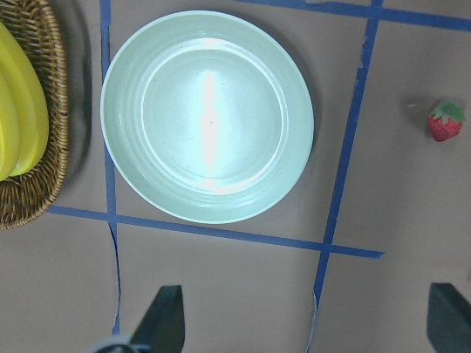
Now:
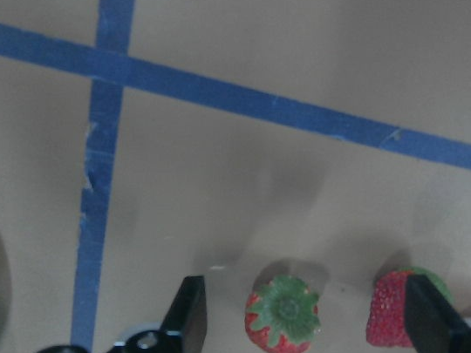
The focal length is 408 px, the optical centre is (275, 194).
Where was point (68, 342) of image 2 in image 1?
[340, 155]
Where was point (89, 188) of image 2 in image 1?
[361, 67]
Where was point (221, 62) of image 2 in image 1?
[415, 5]
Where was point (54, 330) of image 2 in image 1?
[335, 147]
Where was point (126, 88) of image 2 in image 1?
[379, 21]
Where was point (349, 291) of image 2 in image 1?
out of view
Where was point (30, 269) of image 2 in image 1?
[331, 112]
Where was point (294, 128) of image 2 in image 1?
[445, 28]
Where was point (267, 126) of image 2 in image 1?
[433, 29]
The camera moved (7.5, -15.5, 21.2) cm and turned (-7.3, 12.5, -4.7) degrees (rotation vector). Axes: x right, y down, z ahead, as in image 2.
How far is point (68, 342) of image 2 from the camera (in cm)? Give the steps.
Same point in image 1: (340, 155)
Lens distortion: small
With the camera's turn undone = (340, 155) rotated by (7.3, -12.5, 4.7) degrees = (256, 104)
Parallax in y = 104 - 342 = -238 px
Pixels from centre = 104 - 194 = -90 px
Depth = (focal length * move down - pixels from centre * move ahead) / parallax = (408 * (-15.5) - (-90) * 21.2) / (-238) = (-6324 - (-1908)) / (-238) = -4416 / (-238) = 18.6 cm
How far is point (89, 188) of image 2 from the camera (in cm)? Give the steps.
Same point in image 1: (361, 67)
Lens distortion: small
With the camera's turn undone = (361, 67) rotated by (7.3, -12.5, 4.7) degrees = (285, 15)
Parallax in x = 285 - 89 = 196 px
Pixels from centre = 285 - 275 = 10 px
Depth = (focal length * move right - pixels from centre * move ahead) / parallax = (408 * 7.5 - 10 * 21.2) / 196 = (3060 - 212) / 196 = 2848 / 196 = 14.5 cm
